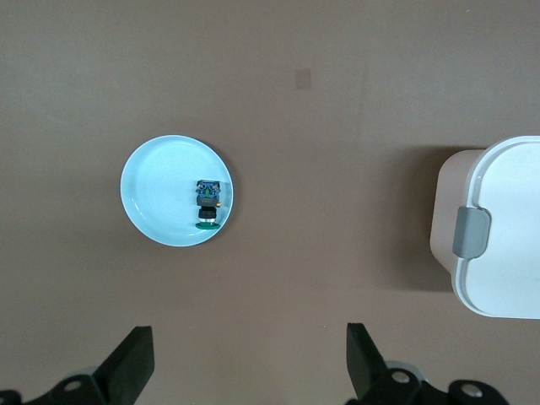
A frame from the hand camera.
> in gripper-cam coordinates, is the blue plate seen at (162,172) an up move or a down move?
A. up
B. down
A
> By how much, and which way, is the blue plate off to the side of the gripper?
A. 17.4 cm to the left
B. 17.4 cm to the right
A
> How far is the blue plate beyond where the jaws currently end, along the gripper axis?
A. 19.4 cm
B. 38.8 cm
B
